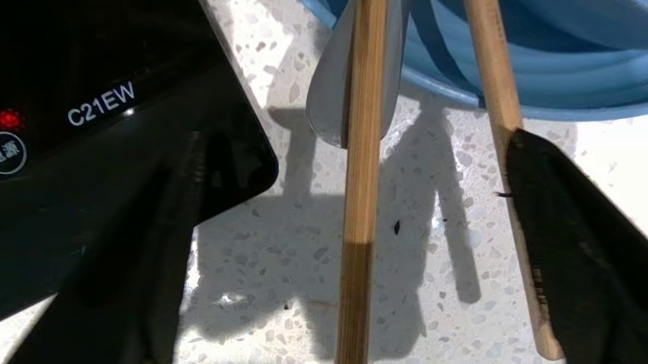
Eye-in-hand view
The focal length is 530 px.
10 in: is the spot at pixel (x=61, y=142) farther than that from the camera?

No

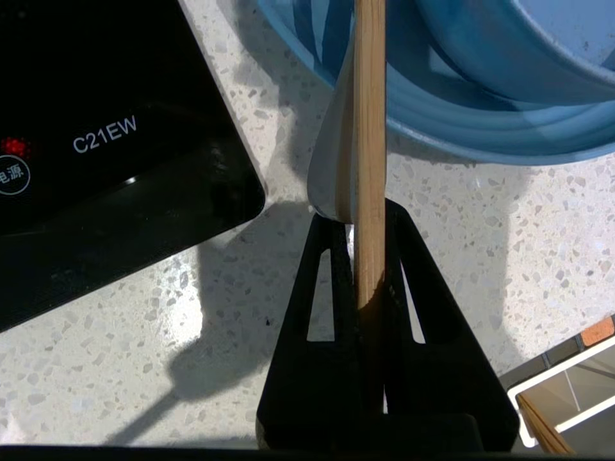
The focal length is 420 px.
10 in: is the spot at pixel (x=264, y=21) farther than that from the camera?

No

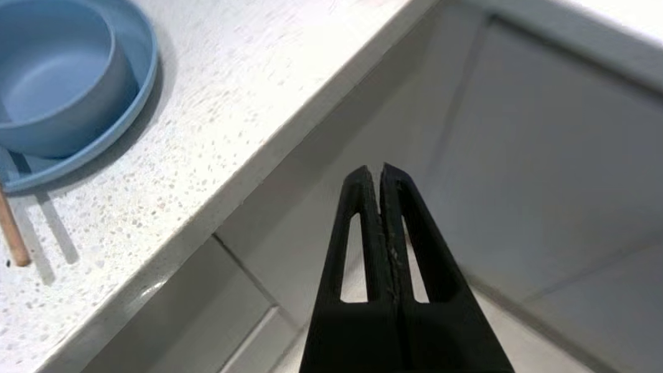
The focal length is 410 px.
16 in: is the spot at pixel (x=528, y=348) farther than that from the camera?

Yes

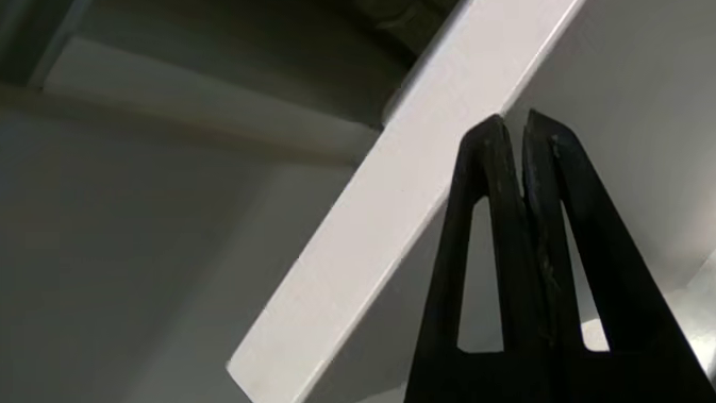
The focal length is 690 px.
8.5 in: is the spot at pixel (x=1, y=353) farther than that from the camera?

Yes

